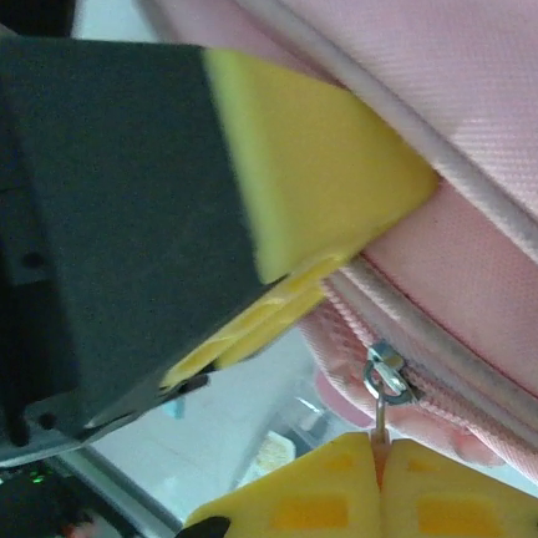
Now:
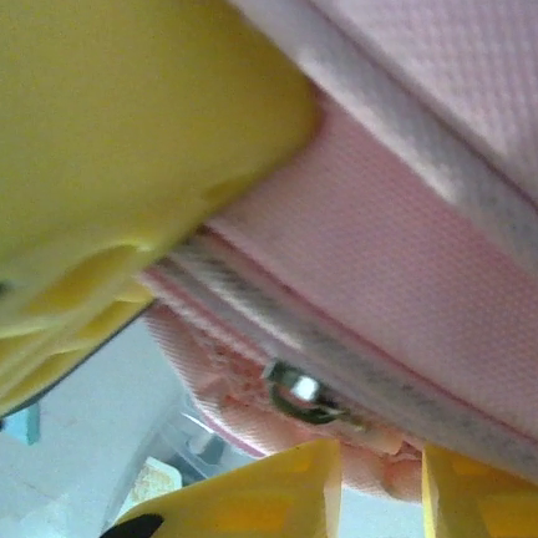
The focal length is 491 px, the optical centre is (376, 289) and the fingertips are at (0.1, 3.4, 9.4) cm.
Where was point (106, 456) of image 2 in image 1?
[235, 430]
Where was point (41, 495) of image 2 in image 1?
[183, 460]
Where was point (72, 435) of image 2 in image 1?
[209, 413]
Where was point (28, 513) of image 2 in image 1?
[172, 474]
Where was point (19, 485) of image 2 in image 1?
[168, 451]
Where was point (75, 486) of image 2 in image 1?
[210, 453]
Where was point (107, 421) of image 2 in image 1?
[237, 402]
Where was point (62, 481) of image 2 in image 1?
[200, 449]
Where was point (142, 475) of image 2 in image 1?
[265, 444]
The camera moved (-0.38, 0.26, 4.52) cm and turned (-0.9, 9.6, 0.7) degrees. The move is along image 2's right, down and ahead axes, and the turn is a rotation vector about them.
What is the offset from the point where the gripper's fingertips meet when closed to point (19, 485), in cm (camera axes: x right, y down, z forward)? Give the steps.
Same point in image 1: (168, 451)
Lens distortion: small
Corrected for the turn = (168, 451) rotated by (0.9, -9.6, -0.7) degrees = (66, 460)
Shift in x = 66 - 19 = 47 px
Pixels from centre = 66 - 376 = -310 px
Depth = (focal length * move right - pixels from centre * move ahead) / shift = (491 * (-0.38) - (-310) * 4.52) / 47 = (-186.58 - (-1401.2)) / 47 = 1214.62 / 47 = 25.8 cm
Right of the camera ~ -19.0 cm
Down from the camera ~ 10.4 cm
Offset = (right, down, depth) - fingertips = (-19.0, 10.4, 25.8) - (0.1, 3.4, 9.4) = (-19.1, 7.0, 16.4) cm
Between the fingers? no
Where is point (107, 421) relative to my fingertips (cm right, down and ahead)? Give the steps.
Same point in image 1: (237, 402)
Lens distortion: small
Corrected for the turn = (237, 402) rotated by (0.9, -9.6, -0.7) degrees = (145, 403)
Shift in x = 145 - 107 = 38 px
Pixels from centre = 145 - 376 = -231 px
Depth = (focal length * move right - pixels from centre * move ahead) / shift = (491 * (-0.38) - (-231) * 4.52) / 38 = (-186.58 - (-1044.12)) / 38 = 857.54 / 38 = 22.6 cm
Right of the camera ~ -12.5 cm
Down from the camera ~ 6.2 cm
Offset = (right, down, depth) - fingertips = (-12.5, 6.2, 22.6) - (0.1, 3.4, 9.4) = (-12.6, 2.8, 13.2) cm
Between the fingers? no
